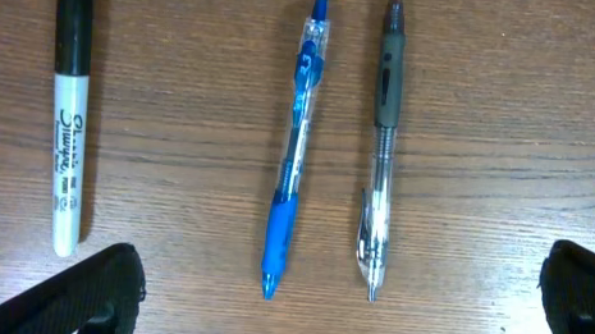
Prompt: What's the left-right and up-down distance between where the gripper is pointing and the blue pen at 316,26? Round it.
Response: 0.01 m left; 0.03 m up

Prompt: if the hand moves 0.06 m straight ahead, does it still fall short of the blue pen at 316,26
Yes or no?
Response: yes

Prompt: How far away from the fingertips is the grey pen at 374,224? Round it.
Response: approx. 0.10 m

